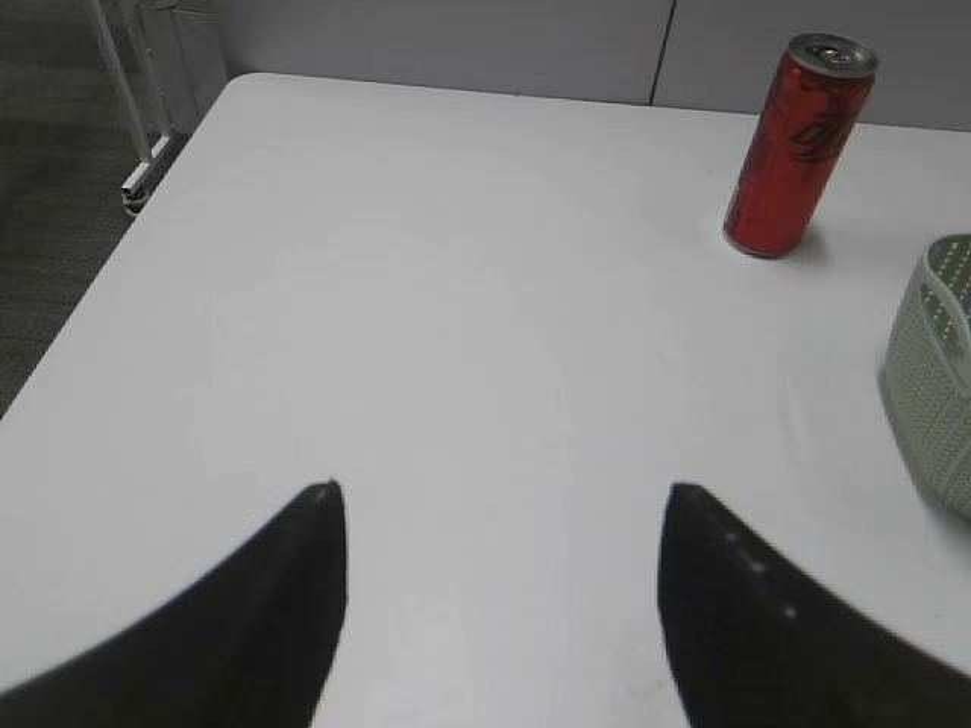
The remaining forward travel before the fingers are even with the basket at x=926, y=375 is 0.268 m.
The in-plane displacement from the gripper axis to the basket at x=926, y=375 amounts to 0.228 m to the right and 0.083 m down.
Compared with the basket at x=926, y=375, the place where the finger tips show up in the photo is lower.
